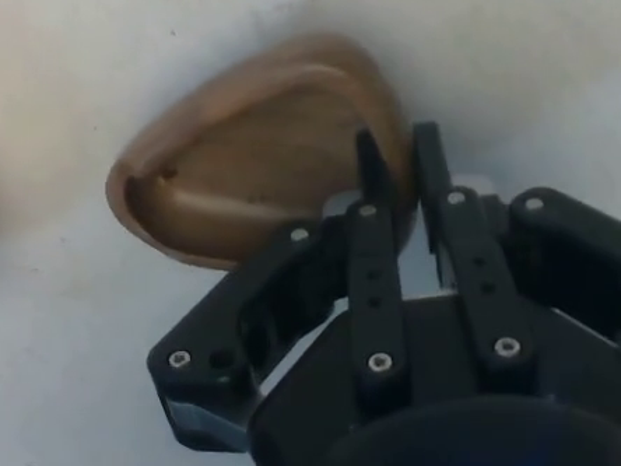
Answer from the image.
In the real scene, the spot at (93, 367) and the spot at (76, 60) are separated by 15.5 centimeters, point to point.
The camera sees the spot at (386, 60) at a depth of 28.5 centimeters.
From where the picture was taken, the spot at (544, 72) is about 28.3 centimeters away.
